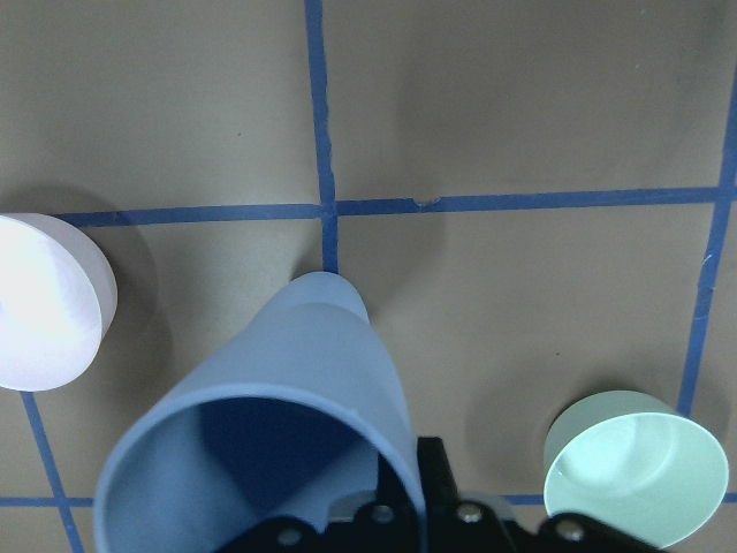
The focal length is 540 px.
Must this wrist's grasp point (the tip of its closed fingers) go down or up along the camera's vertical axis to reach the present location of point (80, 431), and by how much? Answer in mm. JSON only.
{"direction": "down", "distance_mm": 61}

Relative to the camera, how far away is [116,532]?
0.426 ft

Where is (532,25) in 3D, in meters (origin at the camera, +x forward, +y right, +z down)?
(0.294, 0.089, -0.138)

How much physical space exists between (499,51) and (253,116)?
0.146m

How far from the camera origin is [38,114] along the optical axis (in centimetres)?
32.4

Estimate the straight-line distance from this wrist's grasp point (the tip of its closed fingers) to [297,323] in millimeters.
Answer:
59

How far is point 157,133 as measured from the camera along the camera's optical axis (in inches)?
12.77

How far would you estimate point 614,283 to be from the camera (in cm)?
34.4

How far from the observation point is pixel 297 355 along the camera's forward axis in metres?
0.144

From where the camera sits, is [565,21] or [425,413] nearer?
[565,21]

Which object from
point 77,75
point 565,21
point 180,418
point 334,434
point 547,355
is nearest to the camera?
point 180,418

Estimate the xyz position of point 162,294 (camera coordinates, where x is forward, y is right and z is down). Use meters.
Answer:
(0.362, -0.141, 0.012)

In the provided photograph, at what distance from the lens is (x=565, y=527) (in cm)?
10.4

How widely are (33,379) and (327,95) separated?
0.864 feet

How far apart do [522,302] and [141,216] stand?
0.253 m

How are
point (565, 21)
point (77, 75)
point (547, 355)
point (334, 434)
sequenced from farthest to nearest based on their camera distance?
point (547, 355) → point (77, 75) → point (565, 21) → point (334, 434)

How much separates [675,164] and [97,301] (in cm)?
35.1

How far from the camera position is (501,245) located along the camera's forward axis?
33.9 centimetres

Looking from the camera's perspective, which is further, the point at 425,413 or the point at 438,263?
the point at 425,413

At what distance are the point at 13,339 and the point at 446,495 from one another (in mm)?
359

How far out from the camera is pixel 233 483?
176mm

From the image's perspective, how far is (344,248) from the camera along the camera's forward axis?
345mm

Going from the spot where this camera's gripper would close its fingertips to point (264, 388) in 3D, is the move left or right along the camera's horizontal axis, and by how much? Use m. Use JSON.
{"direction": "left", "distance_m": 0.036}

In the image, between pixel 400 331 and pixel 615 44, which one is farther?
pixel 400 331

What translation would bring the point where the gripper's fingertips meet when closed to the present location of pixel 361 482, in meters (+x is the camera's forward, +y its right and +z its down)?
(0.022, -0.015, 0.012)

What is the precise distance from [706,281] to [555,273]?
0.315 feet

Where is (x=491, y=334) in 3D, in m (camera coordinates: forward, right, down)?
(0.361, 0.081, 0.039)
